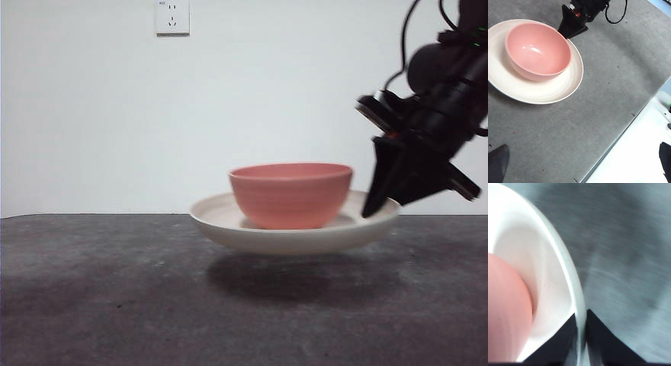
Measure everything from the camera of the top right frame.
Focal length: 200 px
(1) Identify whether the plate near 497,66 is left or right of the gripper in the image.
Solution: Left.
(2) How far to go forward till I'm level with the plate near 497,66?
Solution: Approx. 12.3in.
